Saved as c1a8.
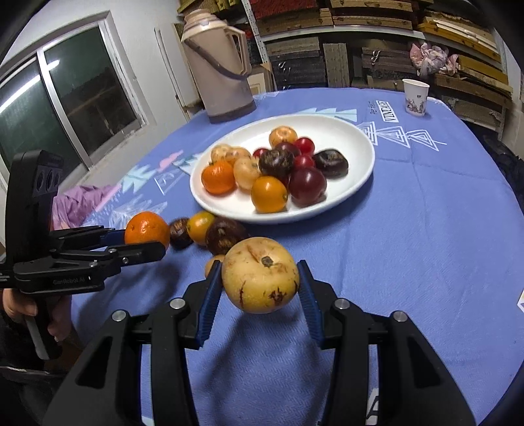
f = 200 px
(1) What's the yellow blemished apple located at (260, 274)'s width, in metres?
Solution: 0.041 m
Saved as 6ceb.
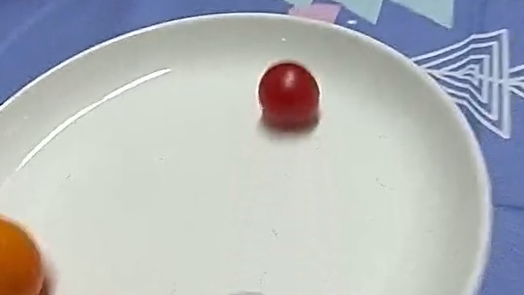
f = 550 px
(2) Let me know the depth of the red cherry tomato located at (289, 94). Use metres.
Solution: 0.270 m
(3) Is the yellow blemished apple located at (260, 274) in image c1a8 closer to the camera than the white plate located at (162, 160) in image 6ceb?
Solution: yes
